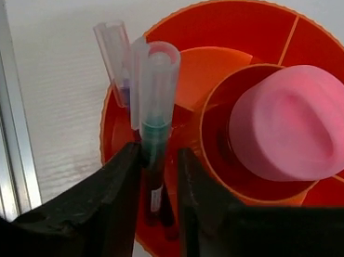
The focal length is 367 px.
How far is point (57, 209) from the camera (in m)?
0.082
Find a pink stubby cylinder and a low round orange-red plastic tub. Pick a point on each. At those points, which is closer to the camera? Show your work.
Pink stubby cylinder: at (294, 124), depth ~ 12.1 cm
Low round orange-red plastic tub: at (246, 13), depth ~ 20.5 cm
Comparison: 12.1 < 20.5
Answer: pink stubby cylinder
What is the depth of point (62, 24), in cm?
27.8
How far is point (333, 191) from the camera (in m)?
0.202
